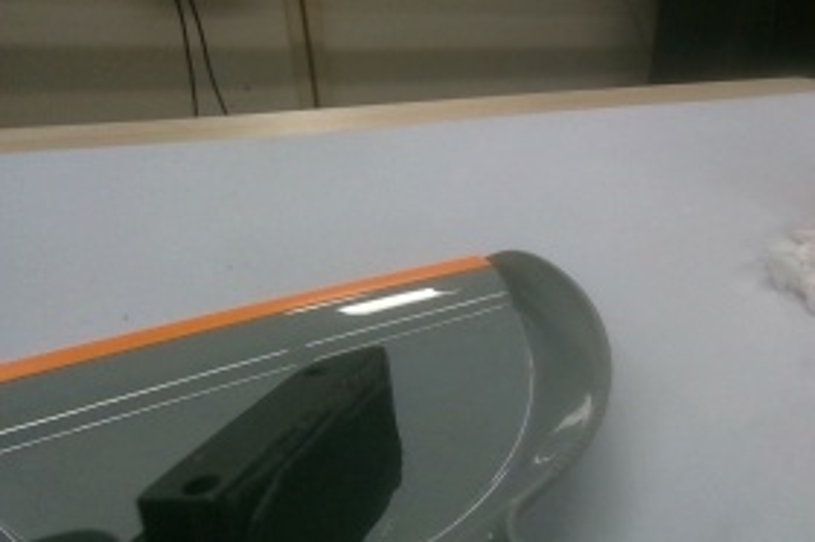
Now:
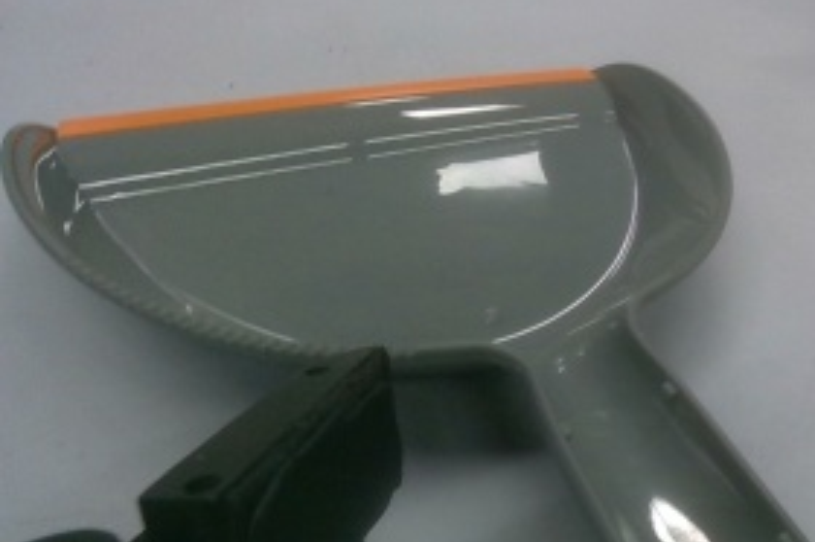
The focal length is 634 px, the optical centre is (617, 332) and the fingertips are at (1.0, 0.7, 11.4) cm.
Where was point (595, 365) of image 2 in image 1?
out of view
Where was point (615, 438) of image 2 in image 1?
out of view
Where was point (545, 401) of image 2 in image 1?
out of view
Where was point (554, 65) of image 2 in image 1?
[452, 257]
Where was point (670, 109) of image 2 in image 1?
[557, 287]
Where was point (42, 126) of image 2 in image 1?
out of view
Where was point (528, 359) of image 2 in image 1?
out of view
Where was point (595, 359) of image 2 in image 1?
out of view
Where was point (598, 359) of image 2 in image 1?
out of view
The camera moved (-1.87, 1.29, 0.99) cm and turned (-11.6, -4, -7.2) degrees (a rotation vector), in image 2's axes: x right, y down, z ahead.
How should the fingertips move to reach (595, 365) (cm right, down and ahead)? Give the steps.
In image 1: out of view, so can't triangulate
Depth by eye ≈ 12.7 cm
Right of the camera = (x - centre x) * depth / focal length = (595 - 617) * 12.7 / 634 = -0.4 cm
Down from the camera = (y - centre y) * depth / focal length = (365 - 332) * 12.7 / 634 = 0.7 cm
Offset = (right, down, depth) - fingertips = (-0.4, 0.7, 12.7) - (1.0, 0.7, 11.4) = (-1.4, 0.0, 1.3) cm
Is that point where the fingertips would close? maybe
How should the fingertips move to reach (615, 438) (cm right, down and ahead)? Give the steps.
In image 1: out of view, so can't triangulate
Depth by eye ≈ 12.2 cm
Right of the camera = (x - centre x) * depth / focal length = (615 - 617) * 12.2 / 634 = 0.0 cm
Down from the camera = (y - centre y) * depth / focal length = (438 - 332) * 12.2 / 634 = 2.0 cm
Offset = (right, down, depth) - fingertips = (0.0, 2.0, 12.2) - (1.0, 0.7, 11.4) = (-1.0, 1.3, 0.8) cm
Is that point where the fingertips would close? maybe
